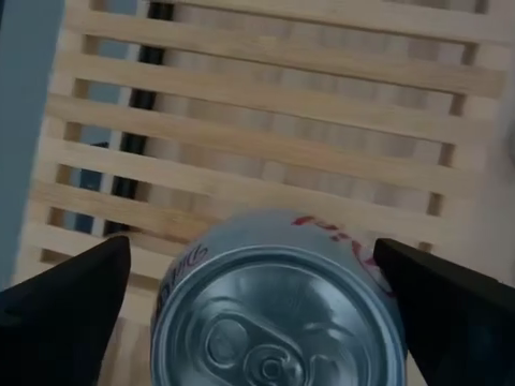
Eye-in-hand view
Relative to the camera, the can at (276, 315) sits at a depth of 8.5 centimeters.
